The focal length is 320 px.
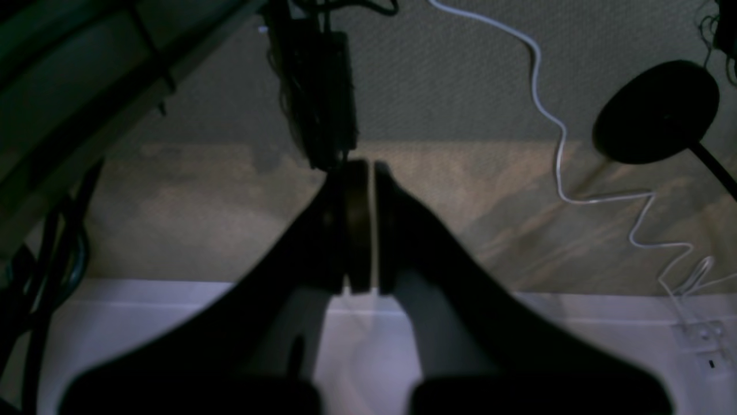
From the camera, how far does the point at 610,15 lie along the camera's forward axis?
401 mm

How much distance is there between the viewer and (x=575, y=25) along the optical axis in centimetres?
40.9

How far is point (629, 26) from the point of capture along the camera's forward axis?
408mm

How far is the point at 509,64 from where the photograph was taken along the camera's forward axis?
1.471 feet

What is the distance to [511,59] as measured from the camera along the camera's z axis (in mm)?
442

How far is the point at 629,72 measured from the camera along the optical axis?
449mm
